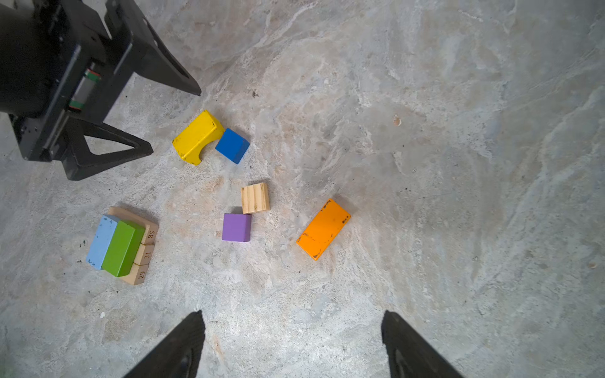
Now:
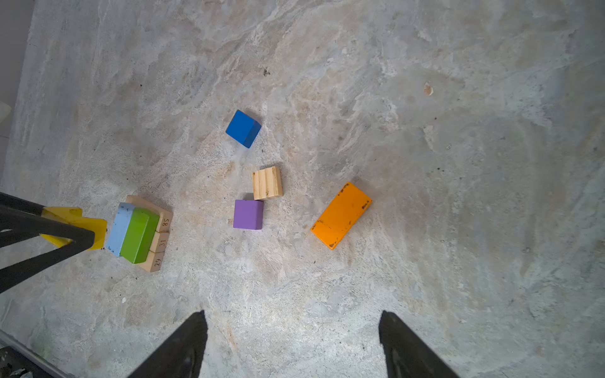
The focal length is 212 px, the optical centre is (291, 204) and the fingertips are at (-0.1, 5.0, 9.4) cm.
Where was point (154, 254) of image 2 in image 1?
[138, 266]
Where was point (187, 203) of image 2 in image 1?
[173, 215]
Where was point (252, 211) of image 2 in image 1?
[241, 224]
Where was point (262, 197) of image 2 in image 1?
[251, 211]
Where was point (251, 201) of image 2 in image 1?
[240, 215]
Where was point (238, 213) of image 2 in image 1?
[226, 226]
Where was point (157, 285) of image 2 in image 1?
[140, 298]
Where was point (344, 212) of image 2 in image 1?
[326, 226]
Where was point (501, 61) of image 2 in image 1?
[454, 101]
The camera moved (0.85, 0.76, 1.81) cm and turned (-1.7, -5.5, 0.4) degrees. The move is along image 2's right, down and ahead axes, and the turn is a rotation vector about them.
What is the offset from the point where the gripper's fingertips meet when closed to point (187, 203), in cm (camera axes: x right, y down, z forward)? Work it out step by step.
In image 1: (173, 215)
Lens distortion: small
Without the rotation = (173, 215) rotated by (1.7, 5.5, -0.4) degrees = (199, 209)
Parallax in x = 199 - 187 = 12 px
Pixels from centre = 199 - 291 = -92 px
Depth = (focal length × move right - pixels from centre × move ahead) / parallax = (212 × 0.85 - (-92) × 1.81) / 12 = (180.2 - (-166.52)) / 12 = 346.72 / 12 = 28.9 cm
Right of the camera = (x - centre x) × depth / focal length = (187 - 291) × 28.9 / 212 = -14.2 cm
Down from the camera = (y - centre y) × depth / focal length = (203 - 204) × 28.9 / 212 = -0.1 cm
From the fingertips = (right, down, depth) - fingertips = (-14.2, -0.1, 28.9) - (-0.1, 5.0, 9.4) = (-14.1, -5.1, 19.5) cm
Is that point where the fingertips would close? no
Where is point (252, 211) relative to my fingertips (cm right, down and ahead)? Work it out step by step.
In image 1: (241, 224)
Lens distortion: small
Without the rotation = (241, 224) rotated by (1.7, 5.5, -0.4) degrees = (262, 218)
Parallax in x = 262 - 252 = 10 px
Pixels from centre = 262 - 291 = -29 px
Depth = (focal length × move right - pixels from centre × move ahead) / parallax = (212 × 0.85 - (-29) × 1.81) / 10 = (180.2 - (-52.49)) / 10 = 232.69 / 10 = 23.3 cm
Right of the camera = (x - centre x) × depth / focal length = (252 - 291) × 23.3 / 212 = -4.3 cm
Down from the camera = (y - centre y) × depth / focal length = (211 - 204) × 23.3 / 212 = 0.8 cm
From the fingertips = (right, down, depth) - fingertips = (-4.3, 0.8, 23.3) - (-0.1, 5.0, 9.4) = (-4.2, -4.2, 13.9) cm
Is that point where the fingertips would close? no
